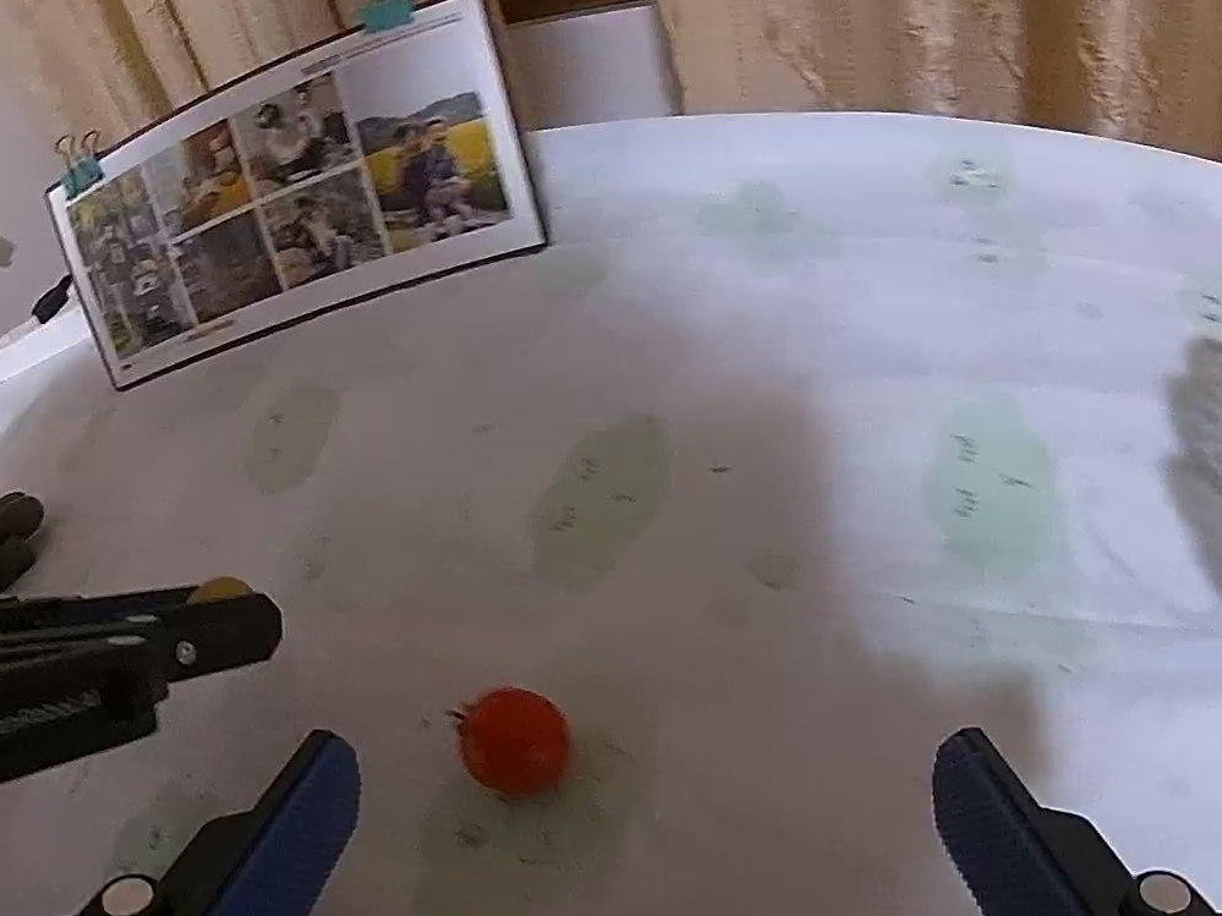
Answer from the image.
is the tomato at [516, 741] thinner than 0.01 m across no
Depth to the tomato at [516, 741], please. Depth: 16.8 cm.
